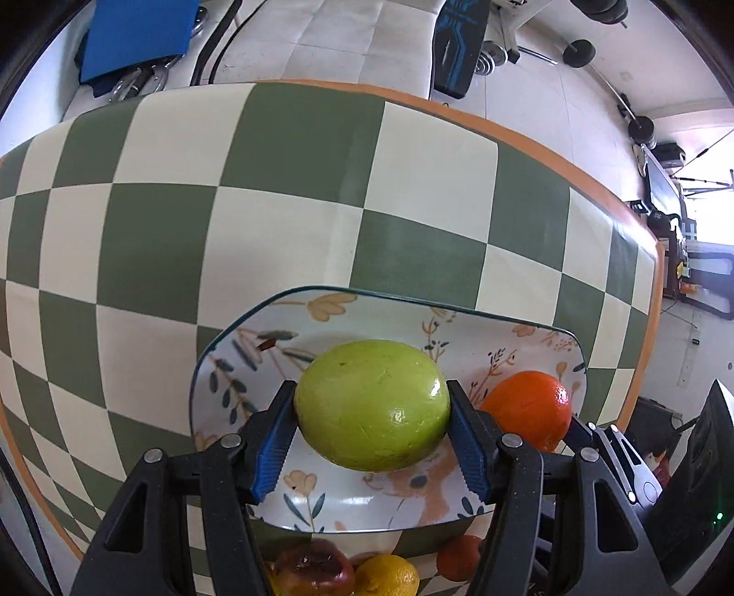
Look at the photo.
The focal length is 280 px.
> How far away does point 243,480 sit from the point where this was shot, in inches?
2.4
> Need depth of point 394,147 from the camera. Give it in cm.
14.0
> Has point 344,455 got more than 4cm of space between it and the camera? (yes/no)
Yes.
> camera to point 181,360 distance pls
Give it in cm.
13.4
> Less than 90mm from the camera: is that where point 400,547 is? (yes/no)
No.
